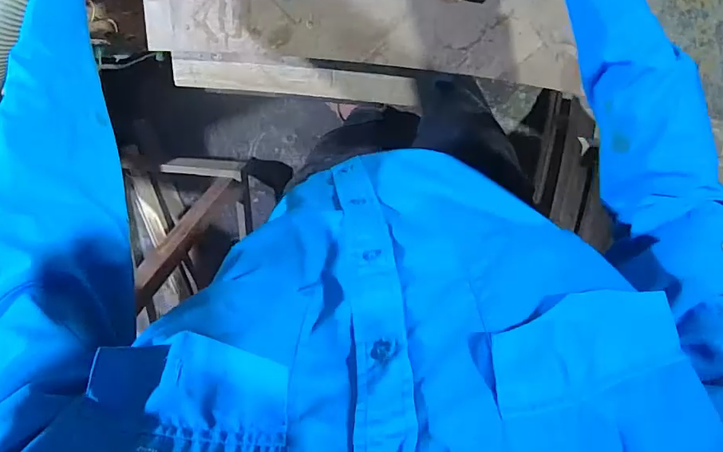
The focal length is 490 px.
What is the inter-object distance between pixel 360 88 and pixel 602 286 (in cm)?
40.4

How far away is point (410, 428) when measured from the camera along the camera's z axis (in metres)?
0.216

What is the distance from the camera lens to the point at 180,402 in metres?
0.231

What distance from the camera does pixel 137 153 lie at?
5.335 ft

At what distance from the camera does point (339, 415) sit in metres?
0.238

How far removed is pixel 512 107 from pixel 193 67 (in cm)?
103.7

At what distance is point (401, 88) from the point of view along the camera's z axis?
0.578 meters

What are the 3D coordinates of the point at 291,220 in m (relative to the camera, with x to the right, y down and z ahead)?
(-0.058, -0.005, 0.407)

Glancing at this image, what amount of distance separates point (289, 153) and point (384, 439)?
141.3 cm

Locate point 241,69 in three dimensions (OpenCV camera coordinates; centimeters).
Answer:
(-14.6, -19.7, 58.5)

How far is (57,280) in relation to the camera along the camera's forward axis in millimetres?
272

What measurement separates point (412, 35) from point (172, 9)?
293 millimetres

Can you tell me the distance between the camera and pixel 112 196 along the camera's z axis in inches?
14.10

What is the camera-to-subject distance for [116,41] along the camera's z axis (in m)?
0.847

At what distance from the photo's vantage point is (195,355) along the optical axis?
24.0 centimetres

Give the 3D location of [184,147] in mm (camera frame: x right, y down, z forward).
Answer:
(-594, -265, 1569)
